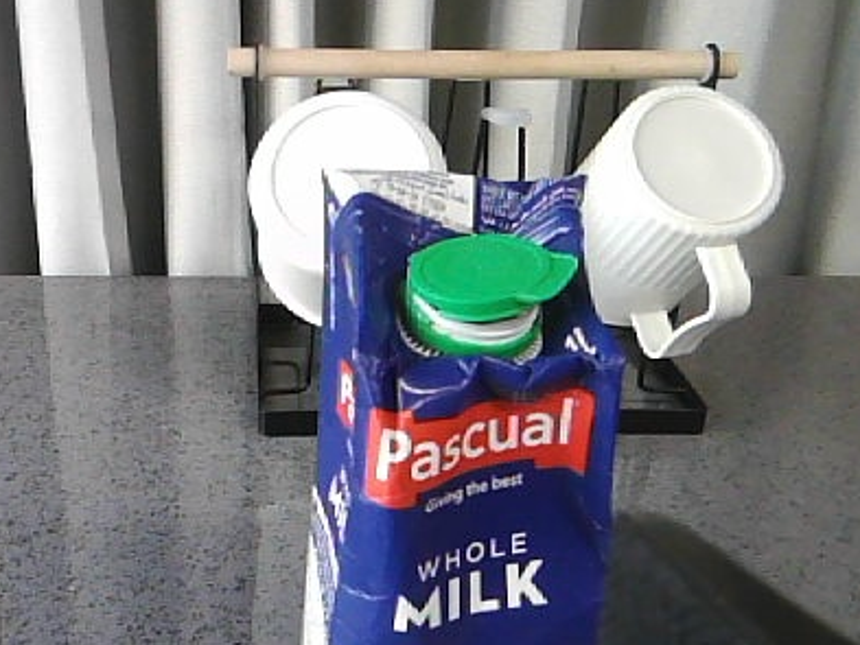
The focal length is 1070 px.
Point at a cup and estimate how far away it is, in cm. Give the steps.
Position in the image: (681, 171)
Endpoints: (674, 88), (694, 348)
Size in the image = √((694 - 674)² + (348 - 88)²) = 261 px
Physical size ≈ 11.5 cm
Distance from the camera = focal length × physical size / size in the image = 1070 × 11.5 / 261 = 47.1 cm
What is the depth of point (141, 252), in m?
0.714
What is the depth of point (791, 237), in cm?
73.7
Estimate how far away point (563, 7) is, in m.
0.633
